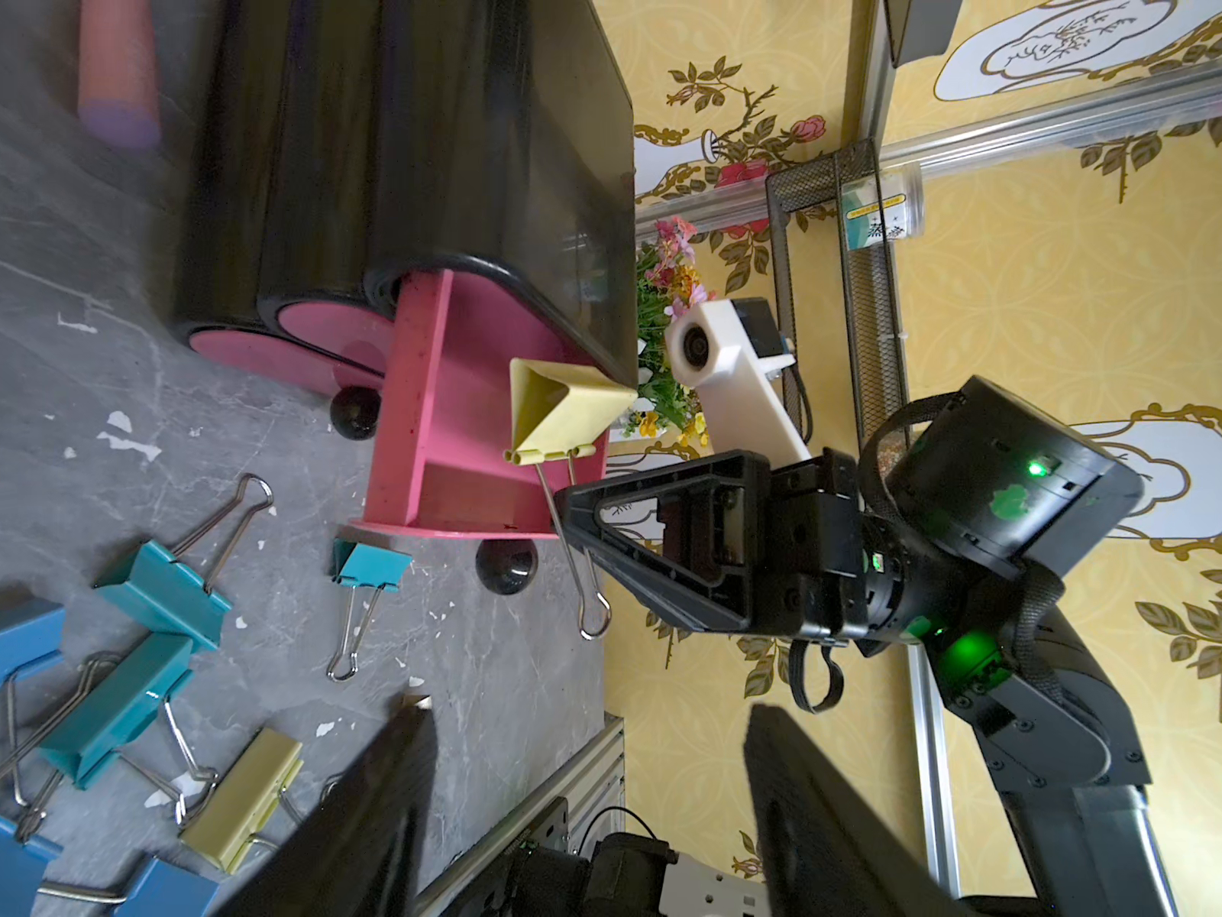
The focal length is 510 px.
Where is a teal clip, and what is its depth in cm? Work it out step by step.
Pixel: (118, 708)
Endpoints: (101, 682), (146, 727)
Size in pixels = sqrt((146 - 101)^2 + (727 - 682)^2) = 64 px
True size: about 2.7 cm
Distance = focal length * true size / size in pixels = 510 * 2.7 / 64 = 21.5 cm
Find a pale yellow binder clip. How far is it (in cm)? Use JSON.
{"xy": [572, 403], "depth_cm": 18.1}
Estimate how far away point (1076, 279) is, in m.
0.638
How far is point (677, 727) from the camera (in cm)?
73.9
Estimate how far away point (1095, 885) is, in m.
0.233
